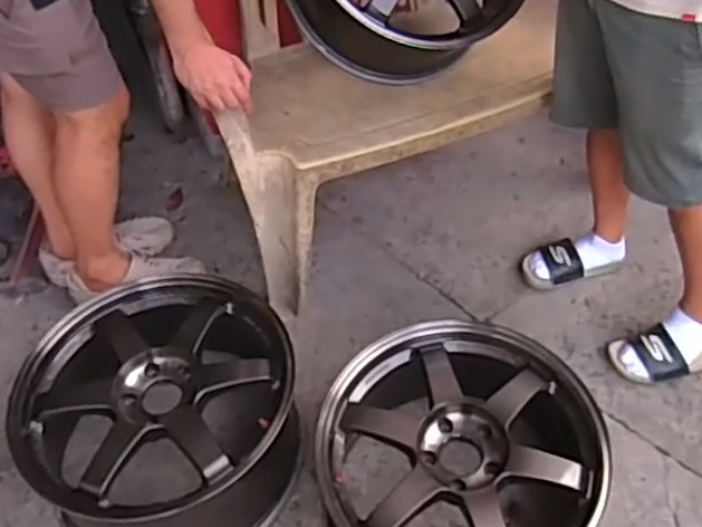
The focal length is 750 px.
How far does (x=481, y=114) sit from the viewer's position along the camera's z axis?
5.247 feet

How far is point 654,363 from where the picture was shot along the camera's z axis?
5.294 ft

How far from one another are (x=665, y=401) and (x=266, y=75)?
115.5cm

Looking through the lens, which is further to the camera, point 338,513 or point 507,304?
point 507,304

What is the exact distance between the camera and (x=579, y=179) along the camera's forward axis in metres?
2.06

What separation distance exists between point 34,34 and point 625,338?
4.446 feet

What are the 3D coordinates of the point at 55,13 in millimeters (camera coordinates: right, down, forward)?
(-517, -439, 1311)

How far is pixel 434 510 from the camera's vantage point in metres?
1.47

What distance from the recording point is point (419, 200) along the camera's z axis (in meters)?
2.02

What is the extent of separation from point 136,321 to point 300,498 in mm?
473

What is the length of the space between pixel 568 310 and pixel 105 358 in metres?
1.03

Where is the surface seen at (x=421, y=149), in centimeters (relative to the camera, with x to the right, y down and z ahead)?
(15.1, -24.5, 157.3)

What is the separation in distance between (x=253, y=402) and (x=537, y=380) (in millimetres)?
638

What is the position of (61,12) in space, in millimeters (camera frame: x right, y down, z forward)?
(-510, -444, 1320)

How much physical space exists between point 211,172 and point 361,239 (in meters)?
0.50

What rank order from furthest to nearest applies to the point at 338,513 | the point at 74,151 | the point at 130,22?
the point at 130,22, the point at 74,151, the point at 338,513

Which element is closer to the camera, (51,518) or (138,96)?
(51,518)

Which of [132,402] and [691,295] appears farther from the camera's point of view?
[691,295]

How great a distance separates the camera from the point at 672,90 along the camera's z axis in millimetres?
1220

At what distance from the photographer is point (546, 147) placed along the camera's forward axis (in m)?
2.14

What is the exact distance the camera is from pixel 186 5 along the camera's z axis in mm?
1280

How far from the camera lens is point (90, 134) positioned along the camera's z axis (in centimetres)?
153.8

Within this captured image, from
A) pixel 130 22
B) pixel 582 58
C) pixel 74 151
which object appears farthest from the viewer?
pixel 130 22
